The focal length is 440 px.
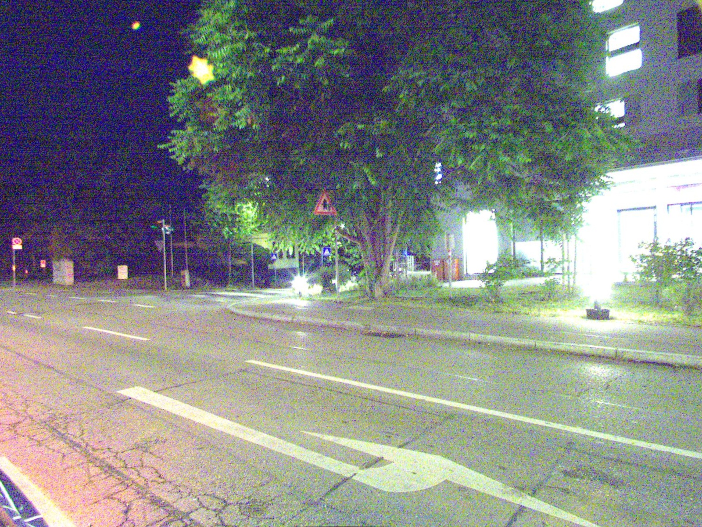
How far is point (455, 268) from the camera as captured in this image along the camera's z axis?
24.3m

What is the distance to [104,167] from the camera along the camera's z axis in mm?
31932

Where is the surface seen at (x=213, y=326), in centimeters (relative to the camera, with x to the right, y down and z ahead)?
(-322, 142, 1020)

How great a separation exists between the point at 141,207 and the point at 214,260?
910 cm

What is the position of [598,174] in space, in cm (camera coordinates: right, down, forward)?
(620, -217, 1104)

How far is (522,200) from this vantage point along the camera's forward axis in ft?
40.5

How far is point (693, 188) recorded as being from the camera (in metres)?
16.9

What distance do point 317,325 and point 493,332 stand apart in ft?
12.8

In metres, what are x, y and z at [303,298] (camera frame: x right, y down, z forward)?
(-1.56, 1.12, 14.41)

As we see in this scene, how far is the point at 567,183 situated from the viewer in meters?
11.4

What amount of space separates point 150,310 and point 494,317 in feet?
34.3

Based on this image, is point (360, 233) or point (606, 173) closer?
point (606, 173)

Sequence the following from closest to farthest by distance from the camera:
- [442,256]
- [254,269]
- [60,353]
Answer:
1. [60,353]
2. [442,256]
3. [254,269]

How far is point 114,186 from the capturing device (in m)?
30.0

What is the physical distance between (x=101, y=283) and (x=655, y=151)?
1259 inches

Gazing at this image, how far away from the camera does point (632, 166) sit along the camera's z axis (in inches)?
627

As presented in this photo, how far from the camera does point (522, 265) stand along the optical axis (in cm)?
1239

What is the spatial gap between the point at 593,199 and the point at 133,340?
11.7 meters

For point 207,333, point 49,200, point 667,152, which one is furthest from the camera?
point 49,200

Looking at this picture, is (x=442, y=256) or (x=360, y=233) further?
(x=442, y=256)

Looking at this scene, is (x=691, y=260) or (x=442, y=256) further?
(x=442, y=256)

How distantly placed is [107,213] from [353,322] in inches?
1124

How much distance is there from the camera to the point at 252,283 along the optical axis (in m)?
34.5
